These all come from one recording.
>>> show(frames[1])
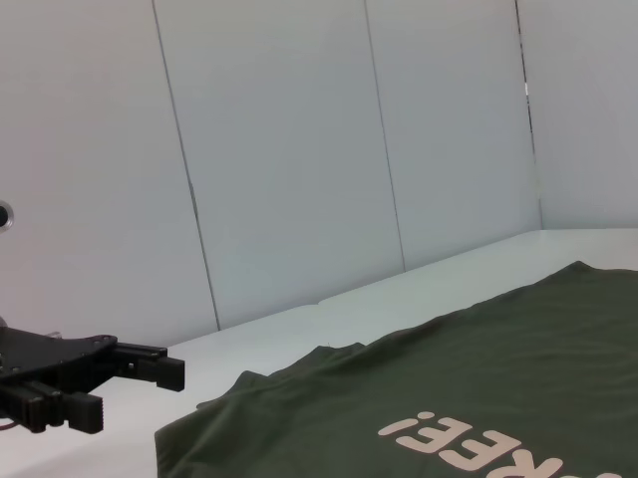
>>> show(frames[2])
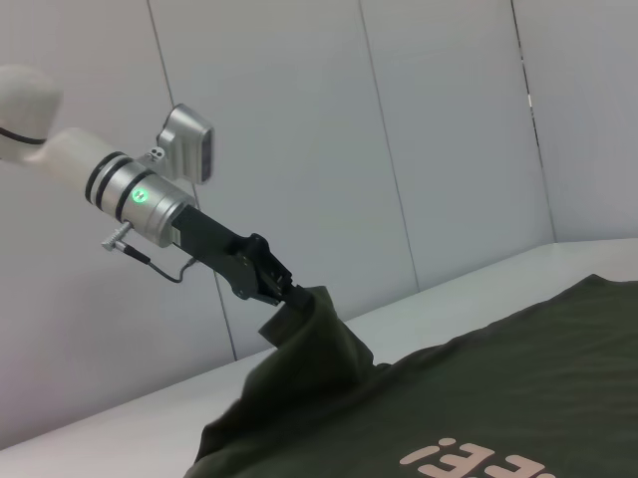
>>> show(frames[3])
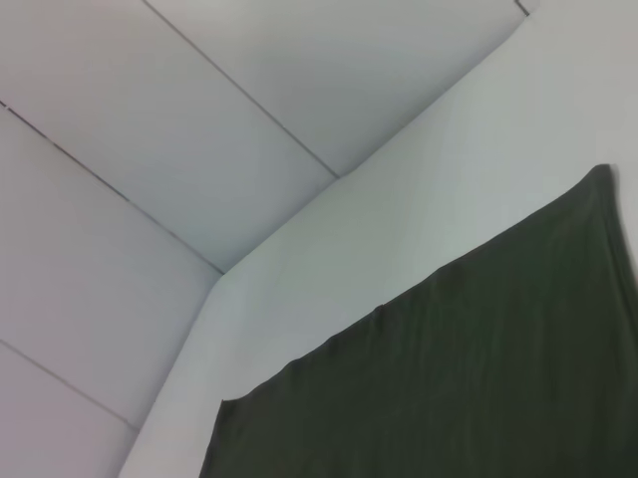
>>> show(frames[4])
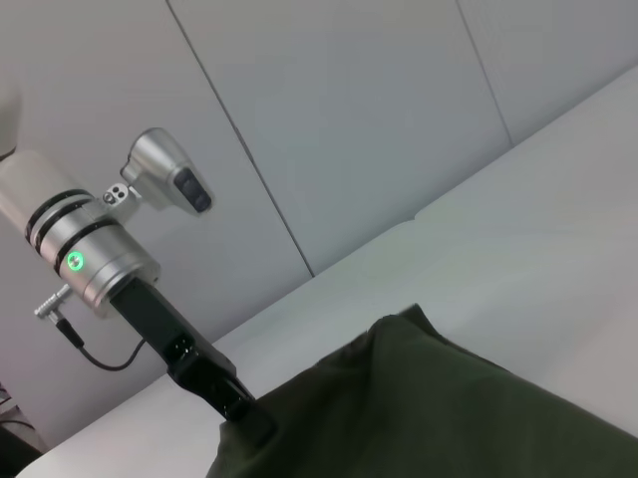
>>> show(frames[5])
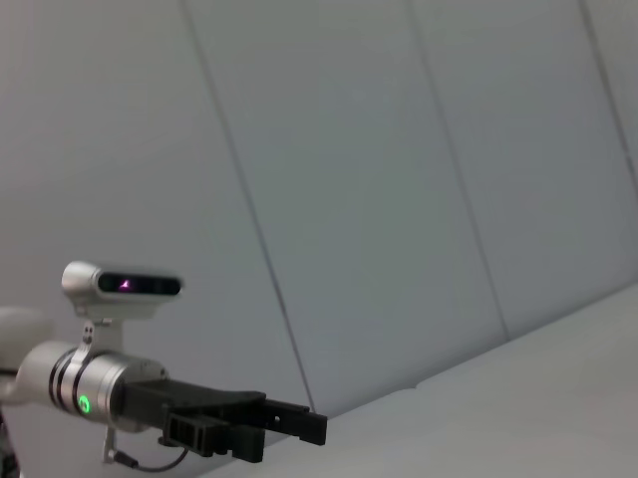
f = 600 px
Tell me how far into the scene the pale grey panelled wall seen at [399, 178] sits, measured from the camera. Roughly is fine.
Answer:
102 cm
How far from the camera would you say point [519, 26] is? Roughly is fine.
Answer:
113 cm
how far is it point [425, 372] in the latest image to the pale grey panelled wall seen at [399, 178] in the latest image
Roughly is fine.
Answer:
33 cm
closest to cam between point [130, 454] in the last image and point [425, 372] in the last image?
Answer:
Point [130, 454] in the last image
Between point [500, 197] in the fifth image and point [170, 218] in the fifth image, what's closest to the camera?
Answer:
Point [170, 218] in the fifth image
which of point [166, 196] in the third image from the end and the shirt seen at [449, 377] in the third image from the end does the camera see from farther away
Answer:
Point [166, 196] in the third image from the end
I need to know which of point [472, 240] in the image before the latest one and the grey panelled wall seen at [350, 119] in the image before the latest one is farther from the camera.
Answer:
The grey panelled wall seen at [350, 119] in the image before the latest one
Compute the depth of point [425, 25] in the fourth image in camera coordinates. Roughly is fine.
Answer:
88 cm
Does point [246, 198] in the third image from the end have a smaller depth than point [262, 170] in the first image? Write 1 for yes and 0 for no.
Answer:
0
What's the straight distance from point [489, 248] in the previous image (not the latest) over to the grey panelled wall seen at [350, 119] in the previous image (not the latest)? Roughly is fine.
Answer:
31 cm
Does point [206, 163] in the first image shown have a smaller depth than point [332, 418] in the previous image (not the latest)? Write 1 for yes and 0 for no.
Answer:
0
